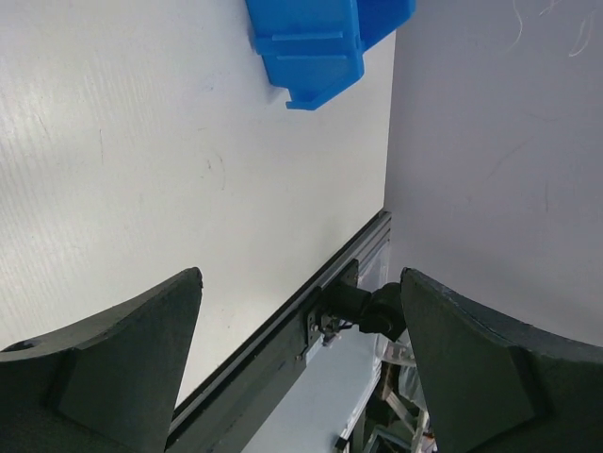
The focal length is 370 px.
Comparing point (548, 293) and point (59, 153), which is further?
point (548, 293)

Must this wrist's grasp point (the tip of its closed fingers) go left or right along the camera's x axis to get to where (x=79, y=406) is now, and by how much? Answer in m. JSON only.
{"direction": "left", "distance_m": 0.040}

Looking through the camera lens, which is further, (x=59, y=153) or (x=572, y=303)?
(x=572, y=303)

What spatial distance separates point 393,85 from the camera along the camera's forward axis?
76.0cm

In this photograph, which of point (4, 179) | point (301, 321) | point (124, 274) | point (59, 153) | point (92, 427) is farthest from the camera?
point (301, 321)

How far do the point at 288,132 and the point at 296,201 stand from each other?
0.095m

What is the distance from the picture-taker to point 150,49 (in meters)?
0.270

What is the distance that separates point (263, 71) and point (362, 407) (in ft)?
3.206

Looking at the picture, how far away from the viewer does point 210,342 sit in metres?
0.406

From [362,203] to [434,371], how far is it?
0.617 meters

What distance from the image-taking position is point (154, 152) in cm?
29.2

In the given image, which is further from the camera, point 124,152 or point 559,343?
point 124,152

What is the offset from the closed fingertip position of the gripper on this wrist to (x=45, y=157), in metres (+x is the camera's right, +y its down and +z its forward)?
(-0.158, -0.063, 0.076)

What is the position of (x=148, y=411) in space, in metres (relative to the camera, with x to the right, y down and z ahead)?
(-0.042, 0.048, 0.098)

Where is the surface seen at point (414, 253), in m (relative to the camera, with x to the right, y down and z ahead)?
(0.269, 0.051, 0.903)

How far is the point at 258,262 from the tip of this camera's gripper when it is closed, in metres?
0.308

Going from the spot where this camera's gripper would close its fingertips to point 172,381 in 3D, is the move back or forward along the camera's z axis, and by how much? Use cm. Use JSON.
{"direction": "back", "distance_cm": 3.3}

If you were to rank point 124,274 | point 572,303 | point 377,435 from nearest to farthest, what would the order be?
point 124,274
point 572,303
point 377,435

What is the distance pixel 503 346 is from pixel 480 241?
2.672 feet

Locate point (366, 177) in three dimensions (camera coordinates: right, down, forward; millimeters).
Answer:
(120, -103, 704)

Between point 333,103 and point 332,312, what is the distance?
34.9 cm

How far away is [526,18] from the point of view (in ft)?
2.010

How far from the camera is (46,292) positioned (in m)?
0.244

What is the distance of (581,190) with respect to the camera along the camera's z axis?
0.673 m

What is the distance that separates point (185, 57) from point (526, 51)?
0.608 meters

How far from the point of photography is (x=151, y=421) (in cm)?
10.0

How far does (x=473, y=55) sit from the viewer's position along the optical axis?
67.0cm
